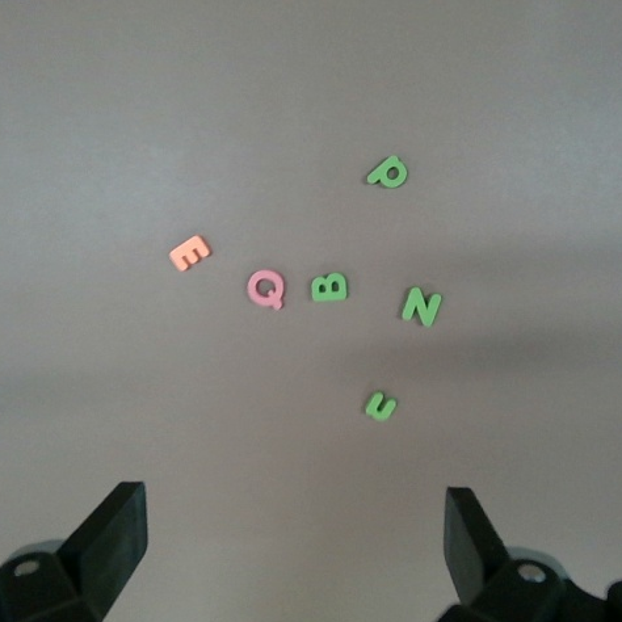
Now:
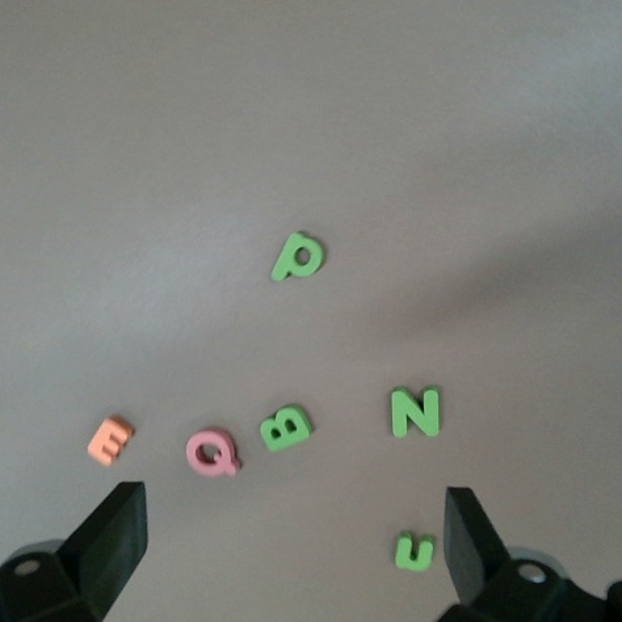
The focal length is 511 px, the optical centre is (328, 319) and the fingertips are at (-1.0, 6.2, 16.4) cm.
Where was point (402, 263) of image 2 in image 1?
[453, 203]
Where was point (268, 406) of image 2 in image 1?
[323, 268]
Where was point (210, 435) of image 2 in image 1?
[272, 274]
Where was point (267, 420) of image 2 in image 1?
[319, 277]
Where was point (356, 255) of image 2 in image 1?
[426, 187]
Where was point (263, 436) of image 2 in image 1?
[312, 288]
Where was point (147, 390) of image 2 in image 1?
[236, 226]
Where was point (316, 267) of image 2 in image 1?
[398, 184]
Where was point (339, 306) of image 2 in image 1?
[401, 216]
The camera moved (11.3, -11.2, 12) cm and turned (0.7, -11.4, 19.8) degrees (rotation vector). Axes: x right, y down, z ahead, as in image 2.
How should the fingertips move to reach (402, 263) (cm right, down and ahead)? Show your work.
In image 1: (453, 203)
Lens distortion: small
With the camera's turn undone = (453, 203) rotated by (-0.7, 11.4, -19.8) degrees = (515, 147)
Parallax in y = 147 - 263 = -116 px
Pixels from centre = 147 - 319 = -172 px
Depth = (focal length * move down - pixels from centre * move ahead) / parallax = (511 * (-11.2) - (-172) * 12) / (-116) = (-5723.2 - (-2064)) / (-116) = -3659.2 / (-116) = 31.5 cm
Right of the camera = (x - centre x) * depth / focal length = (402 - 328) * 31.5 / 511 = 4.6 cm
Down from the camera = (y - centre y) * depth / focal length = (263 - 319) * 31.5 / 511 = -3.5 cm
Offset = (right, down, depth) - fingertips = (4.6, -3.5, 31.5) - (-1.0, 6.2, 16.4) = (5.6, -9.7, 15.1) cm
Between the fingers? no
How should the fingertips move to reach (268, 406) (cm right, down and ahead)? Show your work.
In image 1: (323, 268)
Lens distortion: small
With the camera's turn undone = (323, 268) rotated by (-0.7, 11.4, -19.8) degrees = (407, 261)
Parallax in y = 261 - 406 = -145 px
Pixels from centre = 261 - 319 = -58 px
Depth = (focal length * move down - pixels from centre * move ahead) / parallax = (511 * (-11.2) - (-58) * 12) / (-145) = (-5723.2 - (-696)) / (-145) = -5027.2 / (-145) = 34.7 cm
Right of the camera = (x - centre x) * depth / focal length = (268 - 328) * 34.7 / 511 = -4.1 cm
Down from the camera = (y - centre y) * depth / focal length = (406 - 319) * 34.7 / 511 = 5.9 cm
Offset = (right, down, depth) - fingertips = (-4.1, 5.9, 34.7) - (-1.0, 6.2, 16.4) = (-3.1, -0.3, 18.3) cm
Between the fingers? no
